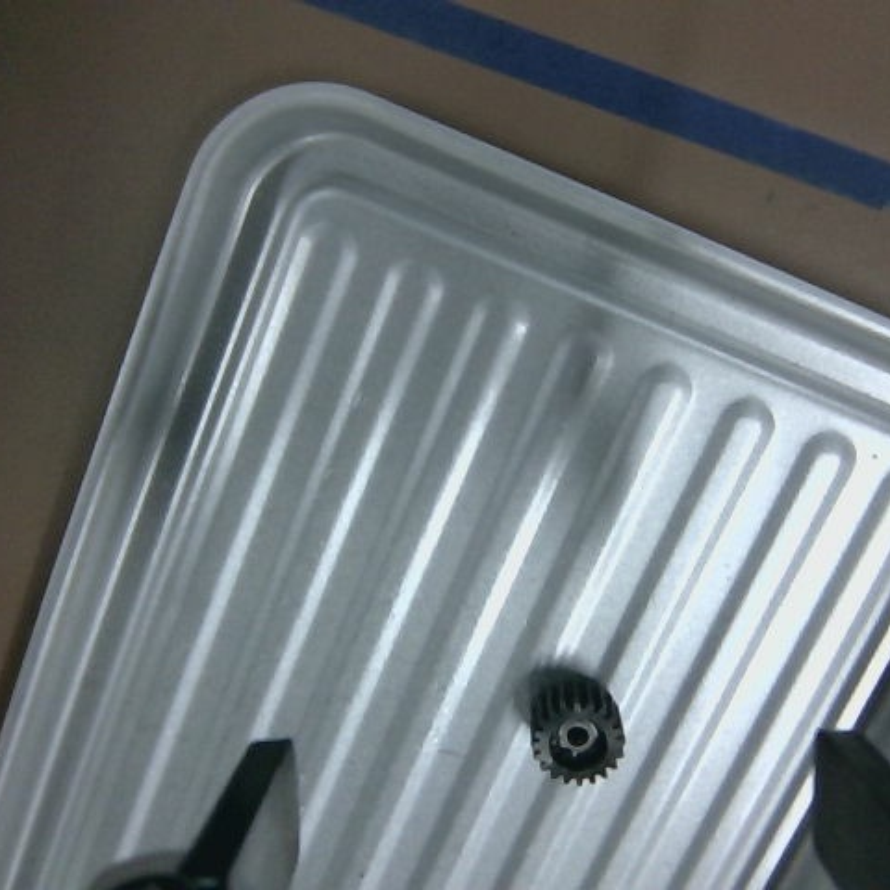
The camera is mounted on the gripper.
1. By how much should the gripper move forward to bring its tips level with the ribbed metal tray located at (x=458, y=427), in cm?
Approx. 3.7 cm.
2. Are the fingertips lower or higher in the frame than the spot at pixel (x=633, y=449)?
Lower.
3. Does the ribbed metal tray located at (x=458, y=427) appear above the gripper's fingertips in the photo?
Yes.
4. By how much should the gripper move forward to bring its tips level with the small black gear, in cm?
Approx. 3.7 cm.
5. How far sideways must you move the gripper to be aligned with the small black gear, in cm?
Right 0.9 cm.
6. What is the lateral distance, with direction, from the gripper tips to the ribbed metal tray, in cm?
Left 1.8 cm.
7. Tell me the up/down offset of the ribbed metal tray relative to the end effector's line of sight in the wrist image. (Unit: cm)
Up 6.0 cm.
